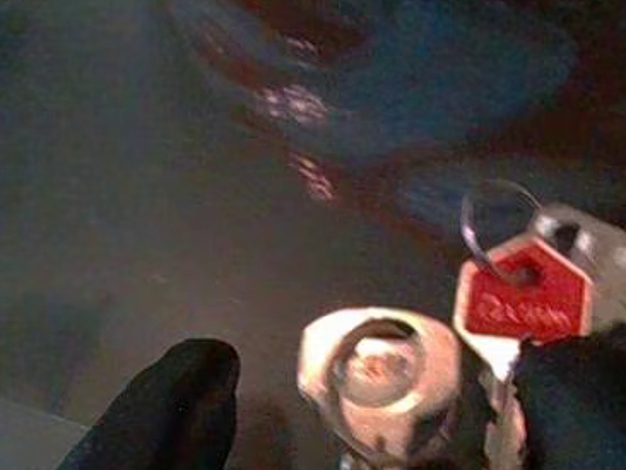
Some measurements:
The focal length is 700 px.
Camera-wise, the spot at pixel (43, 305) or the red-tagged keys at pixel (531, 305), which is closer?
The red-tagged keys at pixel (531, 305).
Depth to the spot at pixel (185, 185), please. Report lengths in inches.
5 inches.
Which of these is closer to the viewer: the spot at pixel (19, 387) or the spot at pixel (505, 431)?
The spot at pixel (505, 431).
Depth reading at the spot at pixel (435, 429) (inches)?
4 inches.
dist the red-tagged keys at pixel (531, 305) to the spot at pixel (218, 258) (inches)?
2 inches.
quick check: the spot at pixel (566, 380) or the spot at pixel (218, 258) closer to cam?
The spot at pixel (566, 380).
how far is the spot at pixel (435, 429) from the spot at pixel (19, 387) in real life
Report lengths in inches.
3 inches.
